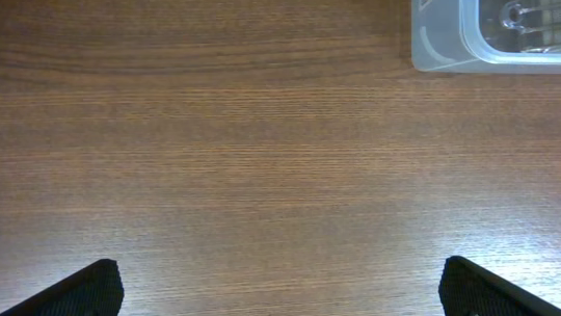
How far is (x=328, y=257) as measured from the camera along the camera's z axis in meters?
0.281

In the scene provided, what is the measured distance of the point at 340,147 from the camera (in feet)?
0.898

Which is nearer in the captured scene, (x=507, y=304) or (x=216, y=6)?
(x=507, y=304)

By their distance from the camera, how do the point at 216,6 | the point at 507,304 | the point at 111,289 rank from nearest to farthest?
1. the point at 507,304
2. the point at 111,289
3. the point at 216,6

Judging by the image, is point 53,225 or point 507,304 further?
point 53,225

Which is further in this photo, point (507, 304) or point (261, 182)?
point (261, 182)

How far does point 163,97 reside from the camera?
0.267m

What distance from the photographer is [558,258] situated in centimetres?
28.6

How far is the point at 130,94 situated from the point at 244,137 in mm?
96

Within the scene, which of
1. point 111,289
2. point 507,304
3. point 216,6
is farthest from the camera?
point 216,6

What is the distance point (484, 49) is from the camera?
0.586 feet

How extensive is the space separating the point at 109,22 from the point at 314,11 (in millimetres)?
160

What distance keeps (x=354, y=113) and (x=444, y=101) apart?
0.074 m

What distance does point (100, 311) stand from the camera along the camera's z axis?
86 millimetres

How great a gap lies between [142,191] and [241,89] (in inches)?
4.49

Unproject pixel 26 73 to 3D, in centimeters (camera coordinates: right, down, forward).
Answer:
(-19.9, -6.6, 26.3)

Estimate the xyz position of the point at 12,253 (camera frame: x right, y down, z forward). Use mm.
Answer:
(-217, 77, 273)

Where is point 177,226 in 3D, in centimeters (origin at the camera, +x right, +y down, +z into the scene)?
(-8.4, 5.5, 27.5)

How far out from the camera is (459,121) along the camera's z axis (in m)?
0.275

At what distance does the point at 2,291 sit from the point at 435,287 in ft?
1.180

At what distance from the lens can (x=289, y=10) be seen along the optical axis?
265mm

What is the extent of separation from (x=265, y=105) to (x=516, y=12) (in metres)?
0.217

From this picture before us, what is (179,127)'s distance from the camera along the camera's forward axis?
10.60 inches
